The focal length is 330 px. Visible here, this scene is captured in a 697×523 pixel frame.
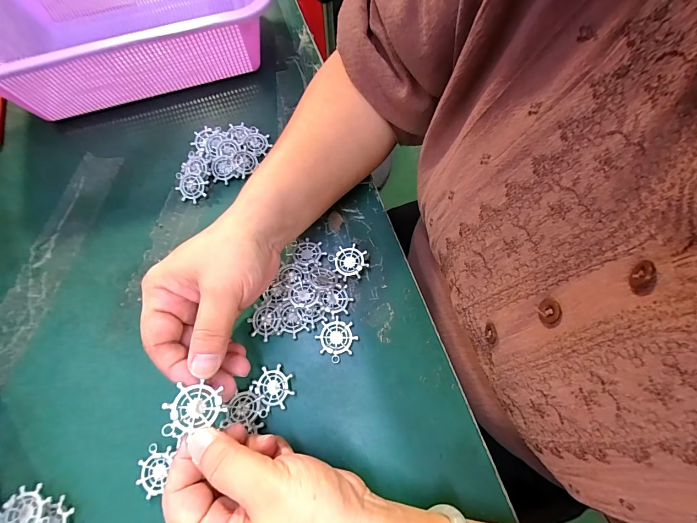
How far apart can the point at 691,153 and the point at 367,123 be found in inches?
7.91

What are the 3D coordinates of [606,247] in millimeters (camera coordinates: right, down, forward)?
(123, -7, 157)

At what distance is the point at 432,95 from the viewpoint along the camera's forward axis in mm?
247

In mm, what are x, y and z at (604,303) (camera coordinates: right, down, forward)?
(116, 19, 150)

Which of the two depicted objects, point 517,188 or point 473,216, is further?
point 473,216

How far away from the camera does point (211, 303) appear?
196 millimetres

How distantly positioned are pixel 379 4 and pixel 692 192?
0.22 meters

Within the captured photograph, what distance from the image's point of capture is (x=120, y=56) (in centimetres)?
30.2

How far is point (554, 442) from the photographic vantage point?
7.04 inches

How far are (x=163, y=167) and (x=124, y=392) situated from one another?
21.4 centimetres

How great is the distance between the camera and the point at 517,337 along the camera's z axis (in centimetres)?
18.7

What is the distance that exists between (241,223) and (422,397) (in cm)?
18.2

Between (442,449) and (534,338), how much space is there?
0.369ft

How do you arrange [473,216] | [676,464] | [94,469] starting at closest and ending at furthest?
[676,464]
[473,216]
[94,469]

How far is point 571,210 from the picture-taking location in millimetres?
165

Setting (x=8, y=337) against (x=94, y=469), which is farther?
(x=8, y=337)

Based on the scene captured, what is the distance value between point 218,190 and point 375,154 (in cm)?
15.7

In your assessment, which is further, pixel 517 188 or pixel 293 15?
pixel 293 15

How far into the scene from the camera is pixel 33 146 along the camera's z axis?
1.156 feet

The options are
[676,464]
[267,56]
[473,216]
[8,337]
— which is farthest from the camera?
[267,56]

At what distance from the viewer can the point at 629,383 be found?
0.453 feet

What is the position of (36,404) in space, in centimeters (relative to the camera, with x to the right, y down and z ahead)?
(-24.4, 11.2, 26.0)

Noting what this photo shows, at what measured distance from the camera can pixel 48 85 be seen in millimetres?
306
